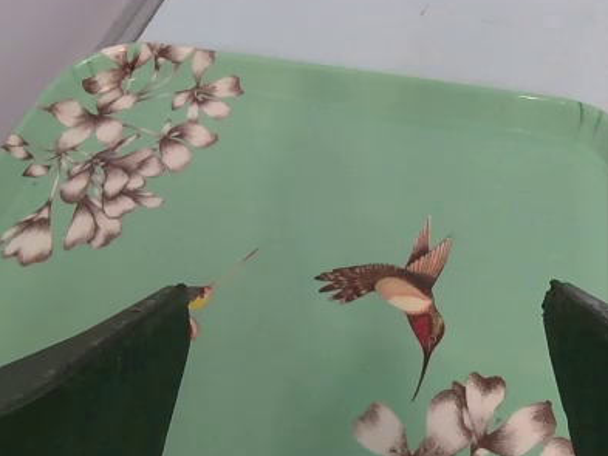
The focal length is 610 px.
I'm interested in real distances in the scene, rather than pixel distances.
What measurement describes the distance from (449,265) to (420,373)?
0.05 metres

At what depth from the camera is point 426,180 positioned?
28.6 centimetres

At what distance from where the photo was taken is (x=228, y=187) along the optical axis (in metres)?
0.30

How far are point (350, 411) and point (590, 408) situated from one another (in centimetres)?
12.4

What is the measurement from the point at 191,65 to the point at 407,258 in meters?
0.17

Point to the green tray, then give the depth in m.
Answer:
[602, 150], 0.281 m

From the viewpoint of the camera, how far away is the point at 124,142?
1.055 ft

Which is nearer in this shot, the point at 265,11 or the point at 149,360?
the point at 149,360

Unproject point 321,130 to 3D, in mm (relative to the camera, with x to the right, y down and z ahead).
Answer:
(9, -50, 311)

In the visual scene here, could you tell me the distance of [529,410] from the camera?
0.718 ft

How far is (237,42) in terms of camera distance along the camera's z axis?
364mm

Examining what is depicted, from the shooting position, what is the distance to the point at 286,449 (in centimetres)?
22.3

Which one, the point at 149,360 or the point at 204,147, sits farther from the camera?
the point at 204,147

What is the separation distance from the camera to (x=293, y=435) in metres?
0.23

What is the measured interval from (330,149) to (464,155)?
67mm

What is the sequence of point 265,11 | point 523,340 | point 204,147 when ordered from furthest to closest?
point 265,11, point 204,147, point 523,340

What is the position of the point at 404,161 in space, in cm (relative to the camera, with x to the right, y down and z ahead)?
(5.0, -3.3, 29.4)

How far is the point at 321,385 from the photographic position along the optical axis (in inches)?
9.24
